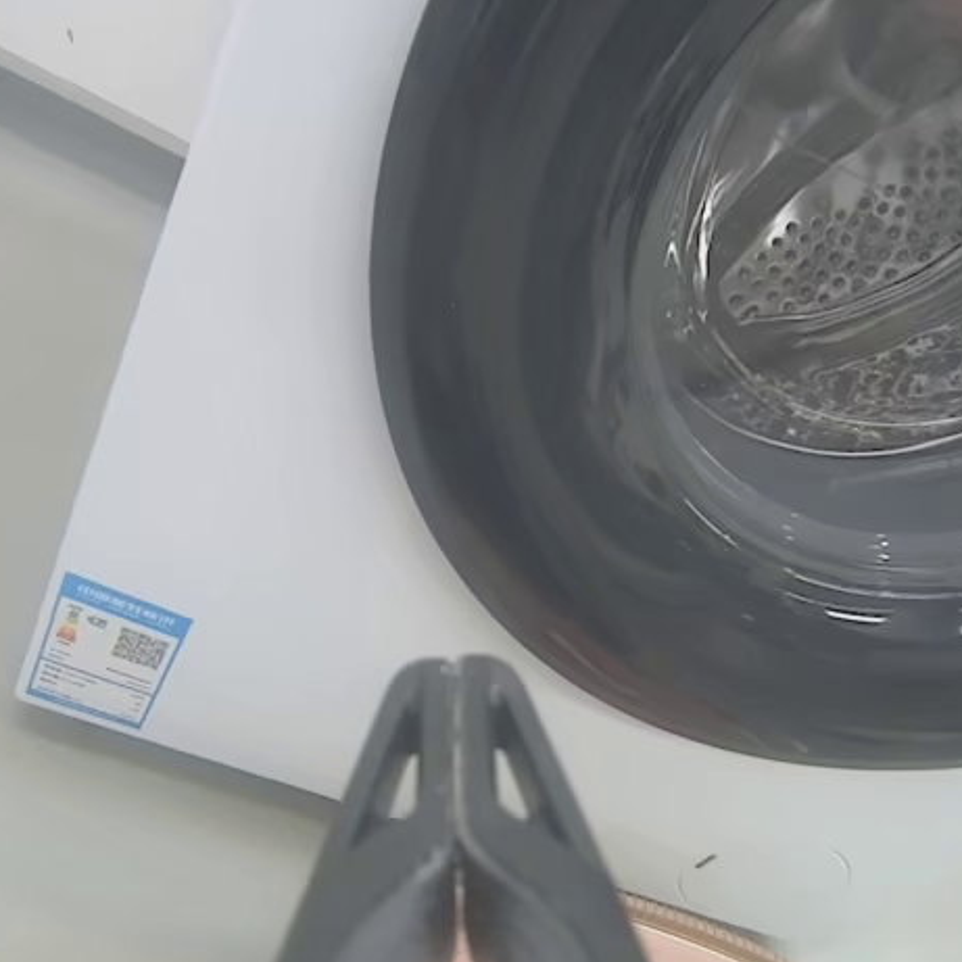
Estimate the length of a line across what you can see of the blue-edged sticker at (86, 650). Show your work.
Real size: about 6.9 cm
Edges: (42, 633), (165, 680)
Size in pixels = sqrt((165 - 42)^2 + (680 - 633)^2) = 132 px
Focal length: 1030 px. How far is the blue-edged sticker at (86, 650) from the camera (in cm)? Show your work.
Distance from the camera = focal length * real size / size in pixels = 1030 * 6.9 / 132 = 53.8 cm
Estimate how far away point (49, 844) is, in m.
0.567
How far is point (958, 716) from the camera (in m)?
0.501
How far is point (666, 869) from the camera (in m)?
0.686
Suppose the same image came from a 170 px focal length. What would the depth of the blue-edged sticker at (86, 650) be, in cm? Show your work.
Distance from the camera = focal length * real size / size in pixels = 170 * 6.9 / 132 = 8.9 cm
